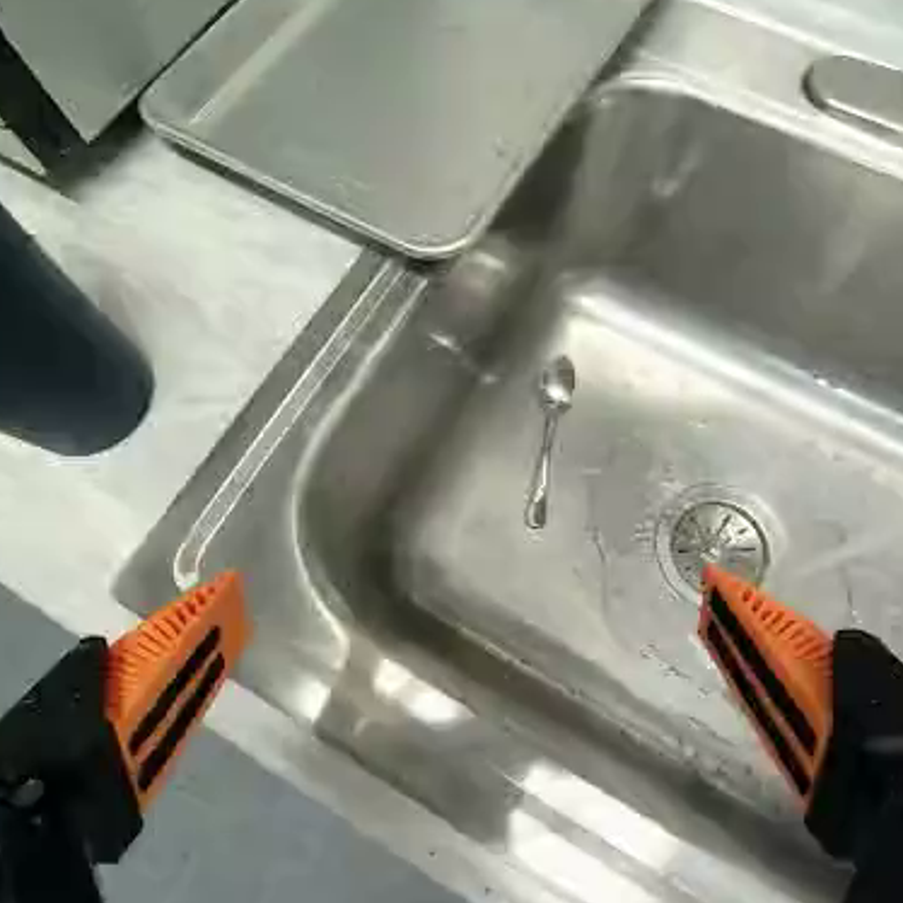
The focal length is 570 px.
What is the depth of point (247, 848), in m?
0.929
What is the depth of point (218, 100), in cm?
36.2
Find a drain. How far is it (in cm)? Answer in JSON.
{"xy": [713, 529], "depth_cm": 48.9}
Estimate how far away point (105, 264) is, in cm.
33.3
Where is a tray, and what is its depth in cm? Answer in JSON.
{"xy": [385, 83], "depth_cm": 37.6}
